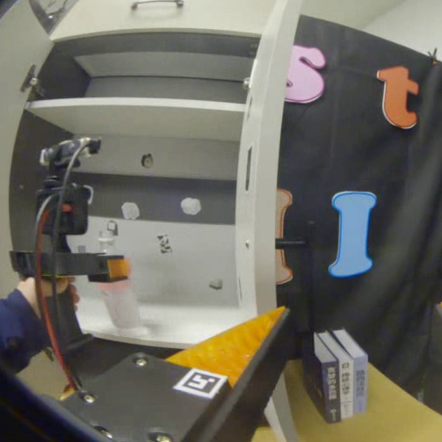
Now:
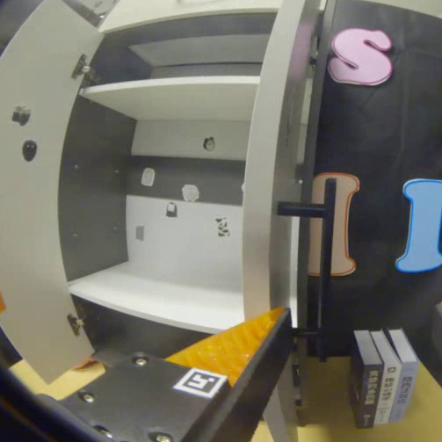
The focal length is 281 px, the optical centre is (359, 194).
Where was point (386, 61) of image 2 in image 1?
[319, 79]
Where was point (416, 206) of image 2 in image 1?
[345, 216]
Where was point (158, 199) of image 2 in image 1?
[98, 218]
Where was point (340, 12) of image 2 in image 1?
hidden
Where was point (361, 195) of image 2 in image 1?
[294, 208]
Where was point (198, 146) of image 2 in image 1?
[136, 163]
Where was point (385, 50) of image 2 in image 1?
[319, 67]
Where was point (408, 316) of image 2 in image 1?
[345, 317]
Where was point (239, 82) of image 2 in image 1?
[190, 105]
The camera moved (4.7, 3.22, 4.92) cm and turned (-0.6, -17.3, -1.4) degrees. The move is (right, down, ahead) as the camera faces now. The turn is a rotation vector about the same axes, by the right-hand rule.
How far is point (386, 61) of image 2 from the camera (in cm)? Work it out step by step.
Match in image 1: (319, 79)
Lens distortion: too large to triangulate
Depth ≈ 76.5 cm
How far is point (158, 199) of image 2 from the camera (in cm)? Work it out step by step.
Match in image 1: (98, 218)
Lens distortion: too large to triangulate
Depth ≈ 60.6 cm
